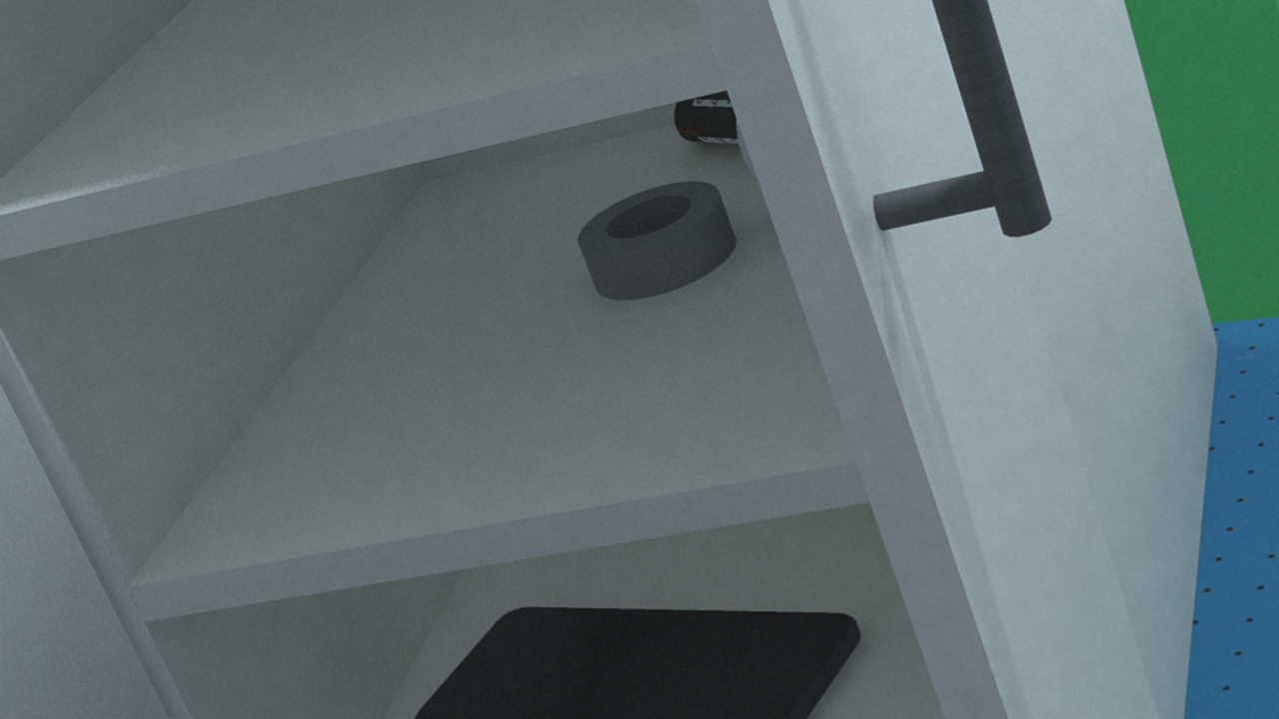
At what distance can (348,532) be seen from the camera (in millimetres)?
784

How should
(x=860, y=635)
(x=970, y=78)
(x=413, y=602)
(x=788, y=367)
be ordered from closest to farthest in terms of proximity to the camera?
(x=970, y=78)
(x=788, y=367)
(x=860, y=635)
(x=413, y=602)

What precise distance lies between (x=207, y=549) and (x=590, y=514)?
0.142m

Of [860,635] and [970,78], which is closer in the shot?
[970,78]

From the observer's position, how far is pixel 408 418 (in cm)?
84.7

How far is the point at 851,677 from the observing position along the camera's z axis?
2.825 ft

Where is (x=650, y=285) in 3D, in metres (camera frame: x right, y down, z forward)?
(0.004, -0.026, 0.867)

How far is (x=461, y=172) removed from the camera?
3.465ft

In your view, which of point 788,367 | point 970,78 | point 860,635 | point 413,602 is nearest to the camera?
point 970,78

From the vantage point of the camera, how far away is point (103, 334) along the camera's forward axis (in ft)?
2.678

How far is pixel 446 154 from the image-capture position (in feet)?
2.282

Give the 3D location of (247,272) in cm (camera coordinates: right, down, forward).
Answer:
(-14.4, -3.2, 91.0)

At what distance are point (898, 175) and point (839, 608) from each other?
0.372m

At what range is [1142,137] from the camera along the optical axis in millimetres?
932

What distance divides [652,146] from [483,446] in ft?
0.776

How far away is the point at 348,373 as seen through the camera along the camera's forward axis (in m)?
0.900

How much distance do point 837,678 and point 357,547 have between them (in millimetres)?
189

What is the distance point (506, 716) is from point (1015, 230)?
0.428 metres

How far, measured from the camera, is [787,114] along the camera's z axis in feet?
1.624

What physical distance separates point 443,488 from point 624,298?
12.0 centimetres

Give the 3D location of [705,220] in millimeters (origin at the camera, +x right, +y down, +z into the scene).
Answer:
(23, -49, 867)

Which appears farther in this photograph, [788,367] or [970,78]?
[788,367]

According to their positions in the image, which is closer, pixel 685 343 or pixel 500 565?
pixel 685 343
